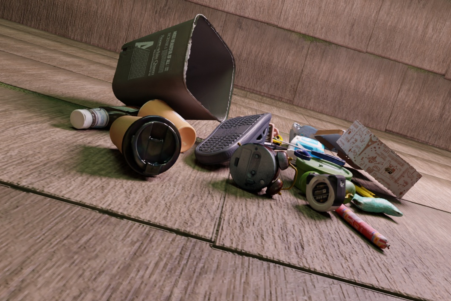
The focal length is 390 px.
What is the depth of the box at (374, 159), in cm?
100.1
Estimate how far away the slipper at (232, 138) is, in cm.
83.6
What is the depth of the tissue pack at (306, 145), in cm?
100.0
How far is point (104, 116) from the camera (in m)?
0.78
